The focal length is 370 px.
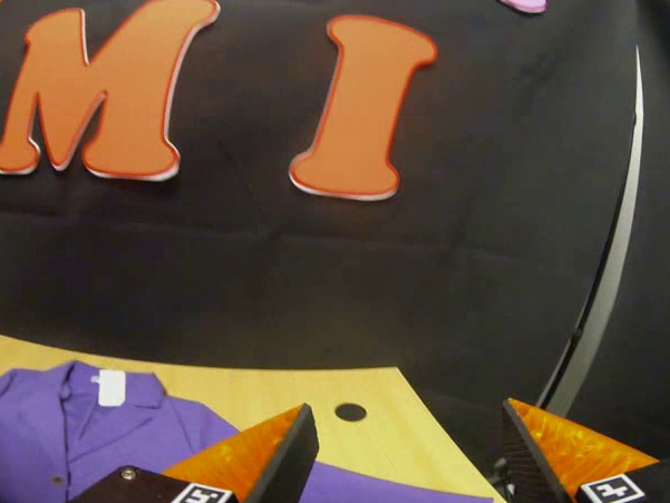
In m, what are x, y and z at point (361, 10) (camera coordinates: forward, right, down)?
(0.386, 0.018, -0.373)

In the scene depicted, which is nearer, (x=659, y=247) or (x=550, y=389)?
(x=659, y=247)

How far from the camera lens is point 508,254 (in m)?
0.60

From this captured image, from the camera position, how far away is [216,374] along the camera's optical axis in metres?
0.62

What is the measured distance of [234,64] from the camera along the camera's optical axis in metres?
0.39

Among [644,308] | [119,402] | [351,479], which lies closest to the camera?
[351,479]

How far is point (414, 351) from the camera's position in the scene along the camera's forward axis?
0.68 metres

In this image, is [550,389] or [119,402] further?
[550,389]

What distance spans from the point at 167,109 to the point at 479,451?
1.10 m

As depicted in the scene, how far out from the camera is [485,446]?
783 mm

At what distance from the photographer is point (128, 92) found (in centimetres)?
37.5

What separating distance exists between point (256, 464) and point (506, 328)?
0.71m

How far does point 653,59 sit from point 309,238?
83.9 cm

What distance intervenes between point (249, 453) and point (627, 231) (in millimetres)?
793

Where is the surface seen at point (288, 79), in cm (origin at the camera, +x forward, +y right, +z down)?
(41.8, -7.0, -25.2)

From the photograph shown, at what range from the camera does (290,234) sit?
0.52m

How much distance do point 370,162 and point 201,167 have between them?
0.24m

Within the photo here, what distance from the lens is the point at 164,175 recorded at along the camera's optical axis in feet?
1.45

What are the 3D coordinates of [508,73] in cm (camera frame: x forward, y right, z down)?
(45.7, 26.1, -32.9)

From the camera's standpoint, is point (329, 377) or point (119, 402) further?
point (329, 377)

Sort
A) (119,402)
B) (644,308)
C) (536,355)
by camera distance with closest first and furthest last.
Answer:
1. (119,402)
2. (644,308)
3. (536,355)

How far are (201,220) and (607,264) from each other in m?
0.79

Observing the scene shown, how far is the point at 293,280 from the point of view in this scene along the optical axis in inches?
22.13
